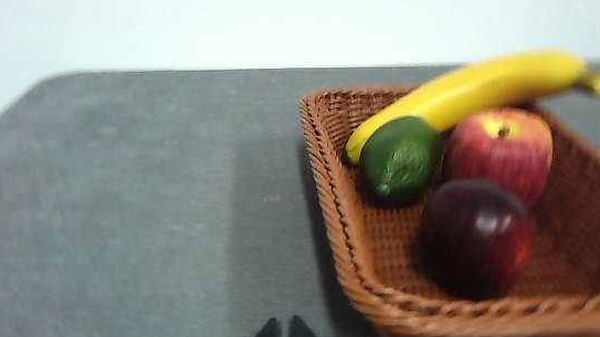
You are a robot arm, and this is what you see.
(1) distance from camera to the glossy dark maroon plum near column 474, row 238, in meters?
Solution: 0.270 meters
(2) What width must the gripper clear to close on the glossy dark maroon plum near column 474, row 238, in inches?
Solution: 2.4 inches
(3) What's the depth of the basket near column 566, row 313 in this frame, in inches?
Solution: 8.4 inches
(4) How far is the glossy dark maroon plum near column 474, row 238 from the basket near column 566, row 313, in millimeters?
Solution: 66 millimeters
